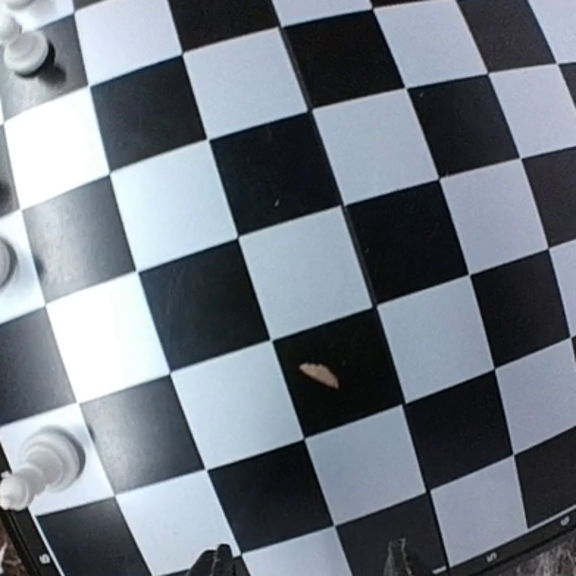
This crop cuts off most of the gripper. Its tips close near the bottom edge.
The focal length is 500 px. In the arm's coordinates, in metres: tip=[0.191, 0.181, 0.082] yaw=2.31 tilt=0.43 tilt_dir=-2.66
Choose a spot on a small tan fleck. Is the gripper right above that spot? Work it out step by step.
Small tan fleck: pixel (318, 376)
Going straight down, the gripper lands at: (289, 480)
Error right in the image ≈ 0.009 m
Error up in the image ≈ 0.032 m
Image right, in the arm's axes = (cos(yaw), sin(yaw)) = (cos(2.31), sin(2.31)) = (-0.674, 0.739)
Image up, in the arm's axes = (-sin(yaw), cos(yaw)) = (-0.739, -0.674)
Move = error right · image right + error up · image up = 0.009 · (-0.674, 0.739) + 0.032 · (-0.739, -0.674) = (-0.030, -0.015) m
Target = tip + move = (0.191, 0.181) + (-0.030, -0.015) = (0.161, 0.166) m
Length of the move = √((-0.030)² + (-0.015)²) = 0.034 m
Lined up (within 0.02 m)? 0.034 ≥ 0.02, so no
